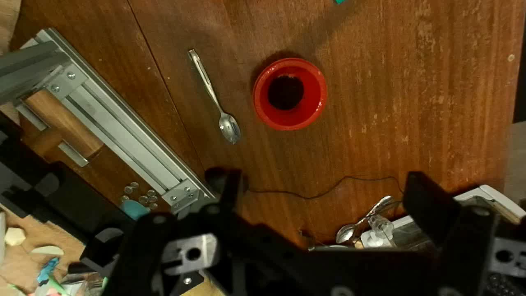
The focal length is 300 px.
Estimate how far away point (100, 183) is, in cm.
70.0
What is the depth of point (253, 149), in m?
0.71
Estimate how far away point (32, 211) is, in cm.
36.1
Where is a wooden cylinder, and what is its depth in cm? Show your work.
Position in the image: (42, 103)
Opposite edges: (56, 131), (72, 113)
Size in the image = √((72 − 56)² + (131 − 113)²) = 24 px
Physical size ≈ 3.6 cm
Distance from the camera = focal length × physical size ÷ size in the image = 300 × 3.6 ÷ 24 = 45.0 cm
